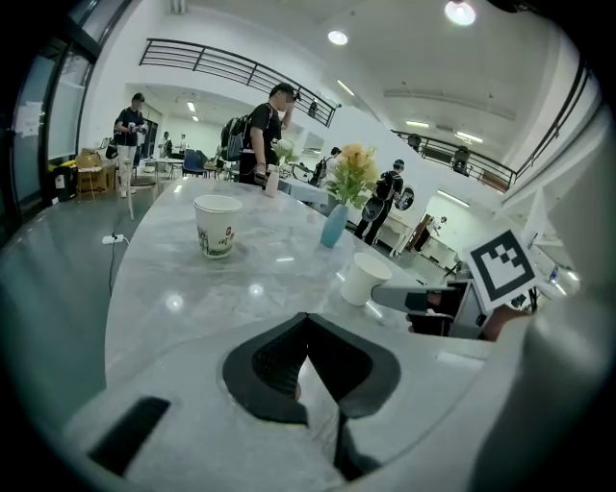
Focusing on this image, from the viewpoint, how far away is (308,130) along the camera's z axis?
407.0 centimetres

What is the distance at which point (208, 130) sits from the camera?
3.253 meters

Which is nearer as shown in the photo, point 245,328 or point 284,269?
point 245,328

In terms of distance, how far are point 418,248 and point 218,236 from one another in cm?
555.6

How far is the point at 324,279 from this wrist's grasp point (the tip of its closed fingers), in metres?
0.167

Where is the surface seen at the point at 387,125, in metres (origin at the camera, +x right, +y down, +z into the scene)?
(3.339, -4.909, 4.672)

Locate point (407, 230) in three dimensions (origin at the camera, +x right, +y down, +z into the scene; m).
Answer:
(2.101, -0.246, 2.711)

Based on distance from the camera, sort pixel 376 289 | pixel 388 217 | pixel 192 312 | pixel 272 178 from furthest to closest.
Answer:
1. pixel 388 217
2. pixel 272 178
3. pixel 376 289
4. pixel 192 312

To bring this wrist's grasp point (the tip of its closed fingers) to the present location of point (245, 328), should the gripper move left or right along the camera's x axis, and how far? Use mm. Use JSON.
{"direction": "left", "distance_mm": 78}

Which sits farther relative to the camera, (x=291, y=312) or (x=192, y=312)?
(x=291, y=312)

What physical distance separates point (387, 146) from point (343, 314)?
4.242 meters

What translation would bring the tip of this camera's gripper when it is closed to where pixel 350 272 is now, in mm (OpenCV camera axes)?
(63, -3, 122)

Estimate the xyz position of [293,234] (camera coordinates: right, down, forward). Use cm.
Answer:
(-4.1, -1.9, 40.3)

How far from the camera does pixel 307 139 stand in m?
4.513

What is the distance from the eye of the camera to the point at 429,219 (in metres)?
3.660

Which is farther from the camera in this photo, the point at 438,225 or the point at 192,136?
the point at 438,225

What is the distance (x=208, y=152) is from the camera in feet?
11.686

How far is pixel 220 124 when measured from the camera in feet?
11.116

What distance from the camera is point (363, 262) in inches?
8.93

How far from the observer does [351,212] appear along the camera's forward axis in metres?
3.876

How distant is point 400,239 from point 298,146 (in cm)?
420.5

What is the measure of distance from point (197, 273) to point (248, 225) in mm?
204

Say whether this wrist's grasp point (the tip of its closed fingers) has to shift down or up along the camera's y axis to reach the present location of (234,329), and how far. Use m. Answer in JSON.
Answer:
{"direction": "down", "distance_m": 0.044}

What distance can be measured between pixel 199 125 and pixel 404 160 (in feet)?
18.920

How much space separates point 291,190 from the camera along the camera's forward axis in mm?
1468

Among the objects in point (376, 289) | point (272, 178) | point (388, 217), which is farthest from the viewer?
point (388, 217)

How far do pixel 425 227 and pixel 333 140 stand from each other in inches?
159.74
